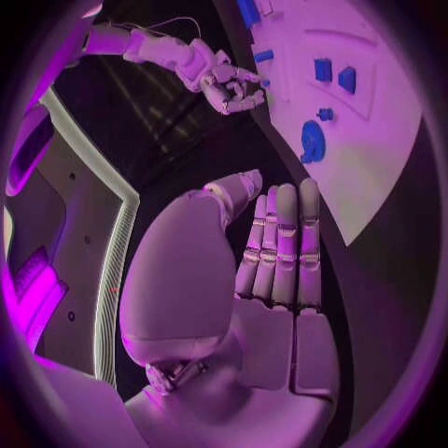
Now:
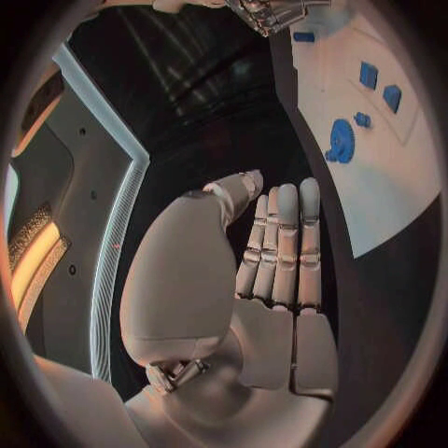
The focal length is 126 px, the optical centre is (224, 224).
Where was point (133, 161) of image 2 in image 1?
[123, 203]
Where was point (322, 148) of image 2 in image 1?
[297, 154]
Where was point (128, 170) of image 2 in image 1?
[119, 212]
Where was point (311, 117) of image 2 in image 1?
[283, 128]
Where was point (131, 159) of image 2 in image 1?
[121, 200]
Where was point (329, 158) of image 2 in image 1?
[304, 161]
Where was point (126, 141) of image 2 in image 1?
[115, 183]
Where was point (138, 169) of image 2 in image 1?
[129, 210]
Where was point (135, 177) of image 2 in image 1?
[127, 219]
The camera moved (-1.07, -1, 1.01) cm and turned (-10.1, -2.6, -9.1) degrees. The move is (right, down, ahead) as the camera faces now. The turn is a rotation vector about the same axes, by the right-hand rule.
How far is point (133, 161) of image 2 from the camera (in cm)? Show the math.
In image 1: (123, 203)
Lens distortion: too large to triangulate
Depth ~ 138.2 cm
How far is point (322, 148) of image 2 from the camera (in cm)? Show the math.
In image 1: (297, 154)
Lens distortion: too large to triangulate
Depth ~ 22.5 cm
